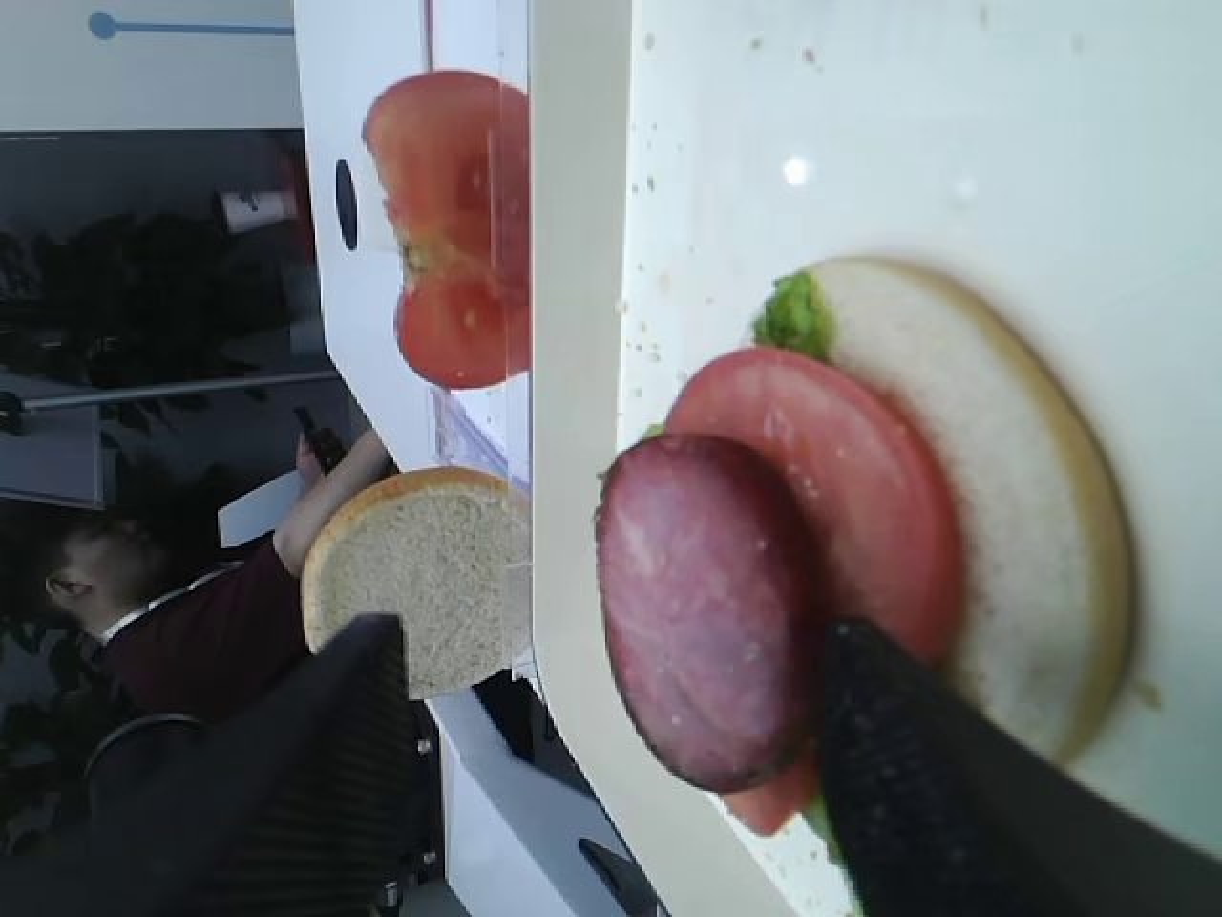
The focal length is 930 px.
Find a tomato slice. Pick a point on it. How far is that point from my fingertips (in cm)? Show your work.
Where the fingertips would meet: at (614, 687), depth ≈ 11.9 cm
Tomato slice: at (863, 472), depth ≈ 13.9 cm
Ahead = object depth - fingertip depth = 13.9 - 11.9 = 2.0 cm
Right of the fingertips ≈ 3.7 cm
Down from the fingertips ≈ -2.7 cm
Straight-line distance = √(ahead² + right² + down²) = √(2.0² + 3.7² + (-2.7)²) = 5.0 cm
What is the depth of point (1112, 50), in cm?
12.0
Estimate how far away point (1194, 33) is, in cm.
11.0
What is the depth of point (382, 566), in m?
0.306
